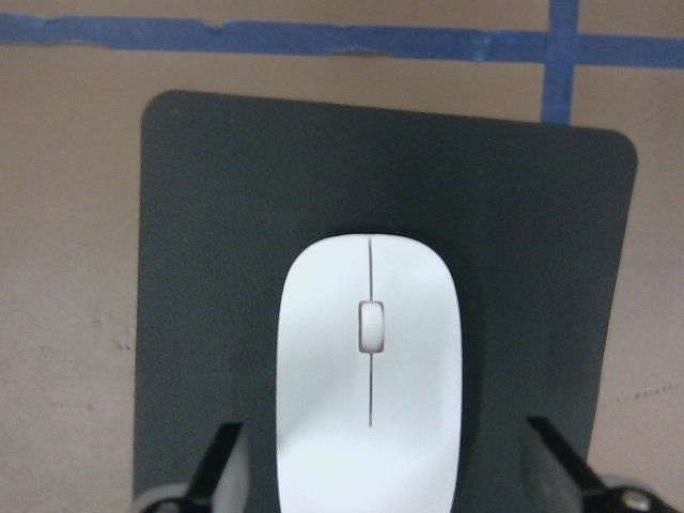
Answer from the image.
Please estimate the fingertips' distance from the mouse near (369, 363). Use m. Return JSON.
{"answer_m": 0.03}
